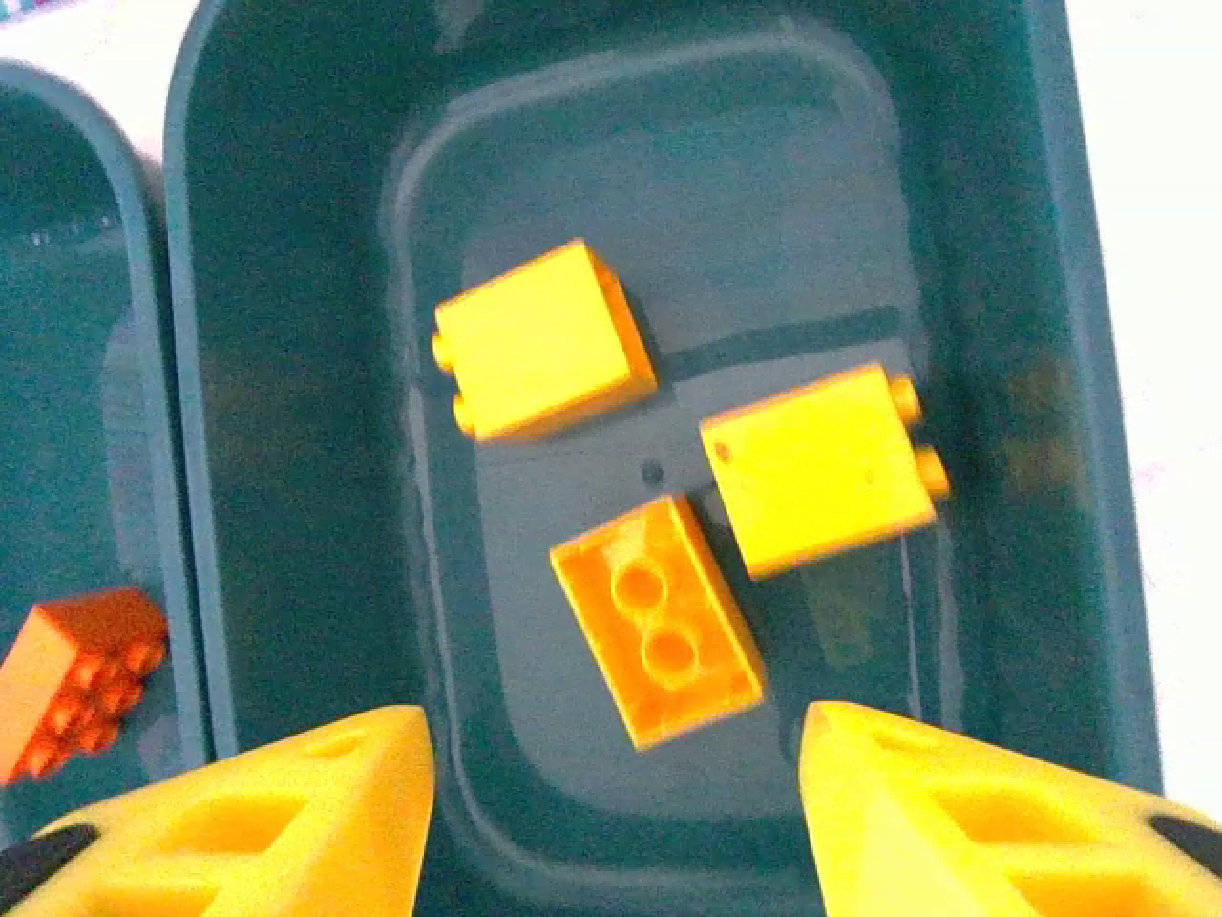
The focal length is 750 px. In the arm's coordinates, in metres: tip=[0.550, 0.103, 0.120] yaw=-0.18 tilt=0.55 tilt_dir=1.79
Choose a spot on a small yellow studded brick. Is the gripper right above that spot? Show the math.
Small yellow studded brick: at (821, 472)
Going straight down, the gripper lands at: (692, 634)
Offset right in the image ~ 0.028 m
Offset up in the image ~ 0.035 m
Image right, in the arm's axes = (cos(yaw), sin(yaw)) = (cos(-0.18), sin(-0.18)) = (0.984, -0.179)
Image up, in the arm's axes = (-sin(yaw), cos(yaw)) = (0.179, 0.984)
Move = offset right * image right + offset up * image up = 0.028 * (0.984, -0.179) + 0.035 * (0.179, 0.984) = (0.034, 0.029) m
Target = tip + move = (0.550, 0.103) + (0.034, 0.029) = (0.584, 0.132) m
Distance to move = sqrt(0.034**2 + 0.029**2) = 0.045 m
Lined up (within 0.02 m)? 0.045 >= 0.02, so no
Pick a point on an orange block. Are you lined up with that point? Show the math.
Orange block: at (646, 591)
Going straight down, the gripper lands at: (692, 634)
Offset right in the image ~ -0.010 m
Offset up in the image ~ 0.009 m
Image right, in the arm's axes = (cos(yaw), sin(yaw)) = (cos(-0.18), sin(-0.18)) = (0.984, -0.179)
Image up, in the arm's axes = (-sin(yaw), cos(yaw)) = (0.179, 0.984)
Move = offset right * image right + offset up * image up = -0.010 * (0.984, -0.179) + 0.009 * (0.179, 0.984) = (-0.008, 0.011) m
Target = tip + move = (0.550, 0.103) + (-0.008, 0.011) = (0.542, 0.114) m
Distance to move = sqrt((-0.008)**2 + 0.011**2) = 0.014 m
Lined up (within 0.02 m)? 0.014 < 0.02, so yes
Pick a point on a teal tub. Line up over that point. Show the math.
Teal tub: at (821, 186)
Going straight down, the gripper lands at: (692, 634)
Offset right in the image ~ 0.031 m
Offset up in the image ~ 0.104 m
Image right, in the arm's axes = (cos(yaw), sin(yaw)) = (cos(-0.18), sin(-0.18)) = (0.984, -0.179)
Image up, in the arm's axes = (-sin(yaw), cos(yaw)) = (0.179, 0.984)
Move = offset right * image right + offset up * image up = 0.031 * (0.984, -0.179) + 0.104 * (0.179, 0.984) = (0.049, 0.097) m
Target = tip + move = (0.550, 0.103) + (0.049, 0.097) = (0.599, 0.200) m
Distance to move = sqrt(0.049**2 + 0.097**2) = 0.109 m
Lined up to begin with (within 0.02 m)? 0.109 >= 0.02, so no
